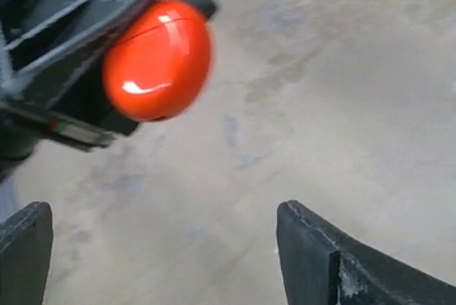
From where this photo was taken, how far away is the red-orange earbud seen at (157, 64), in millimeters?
191
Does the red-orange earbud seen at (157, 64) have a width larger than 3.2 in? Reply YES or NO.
NO
